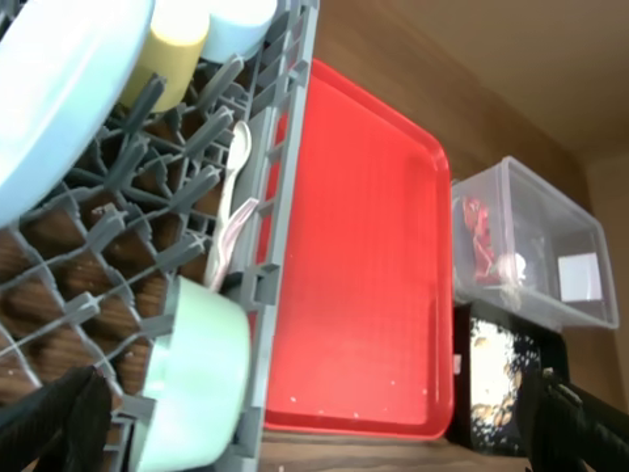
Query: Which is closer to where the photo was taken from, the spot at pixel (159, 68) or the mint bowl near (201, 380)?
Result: mint bowl near (201, 380)
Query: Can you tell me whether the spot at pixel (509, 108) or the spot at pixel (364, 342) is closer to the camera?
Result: spot at pixel (364, 342)
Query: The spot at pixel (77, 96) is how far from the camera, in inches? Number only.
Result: 6.4
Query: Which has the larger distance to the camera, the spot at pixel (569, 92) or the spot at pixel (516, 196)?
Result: spot at pixel (569, 92)
